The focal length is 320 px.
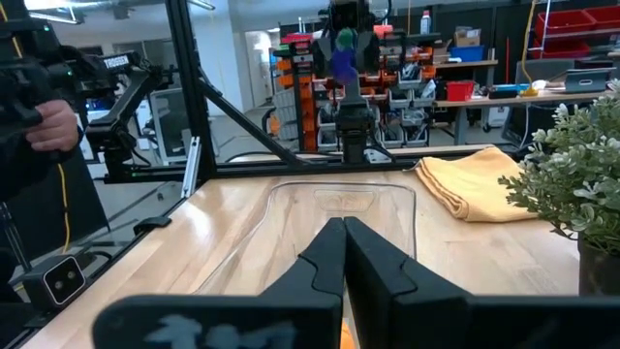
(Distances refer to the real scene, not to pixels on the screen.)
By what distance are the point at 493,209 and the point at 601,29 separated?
13.286 feet

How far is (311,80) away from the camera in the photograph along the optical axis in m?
2.238

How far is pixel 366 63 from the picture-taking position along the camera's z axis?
0.463m

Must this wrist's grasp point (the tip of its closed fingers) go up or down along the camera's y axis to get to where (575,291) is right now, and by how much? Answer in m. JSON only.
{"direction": "down", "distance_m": 0.100}

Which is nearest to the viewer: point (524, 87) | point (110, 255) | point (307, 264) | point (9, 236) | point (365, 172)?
point (307, 264)

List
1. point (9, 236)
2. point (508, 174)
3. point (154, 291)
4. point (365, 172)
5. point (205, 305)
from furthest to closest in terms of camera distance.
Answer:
point (9, 236) → point (365, 172) → point (508, 174) → point (154, 291) → point (205, 305)

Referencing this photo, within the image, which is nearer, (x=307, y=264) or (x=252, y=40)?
(x=307, y=264)

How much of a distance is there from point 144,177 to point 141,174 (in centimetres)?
1.1

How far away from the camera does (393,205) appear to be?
1.772 ft

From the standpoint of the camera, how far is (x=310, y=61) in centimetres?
50.6

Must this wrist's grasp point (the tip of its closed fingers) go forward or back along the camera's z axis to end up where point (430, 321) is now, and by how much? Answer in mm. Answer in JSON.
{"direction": "back", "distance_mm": 66}

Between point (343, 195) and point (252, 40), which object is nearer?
point (343, 195)

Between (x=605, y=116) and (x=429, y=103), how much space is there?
179.7cm

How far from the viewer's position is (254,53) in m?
4.212

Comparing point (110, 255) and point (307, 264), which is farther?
point (110, 255)

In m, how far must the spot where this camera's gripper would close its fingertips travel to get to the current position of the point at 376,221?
0.397

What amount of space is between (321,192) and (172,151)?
2391 millimetres

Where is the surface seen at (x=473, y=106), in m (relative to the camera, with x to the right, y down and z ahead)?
(1.004, -0.428, 1.939)

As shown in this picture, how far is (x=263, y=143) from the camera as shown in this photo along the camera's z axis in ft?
2.341

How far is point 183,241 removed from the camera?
0.481 metres

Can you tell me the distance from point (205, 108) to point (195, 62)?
0.098m

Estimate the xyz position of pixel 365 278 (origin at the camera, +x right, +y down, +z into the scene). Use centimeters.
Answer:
(1.3, 2.5, 7.5)

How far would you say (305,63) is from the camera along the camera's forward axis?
511mm

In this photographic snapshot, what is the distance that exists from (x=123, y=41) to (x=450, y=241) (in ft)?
14.682

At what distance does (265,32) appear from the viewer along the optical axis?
13.493 ft

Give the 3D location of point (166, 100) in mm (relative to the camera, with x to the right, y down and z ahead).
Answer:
(-1253, -643, 2688)

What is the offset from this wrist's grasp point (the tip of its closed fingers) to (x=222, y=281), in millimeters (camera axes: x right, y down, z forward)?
(-120, 112, 275)
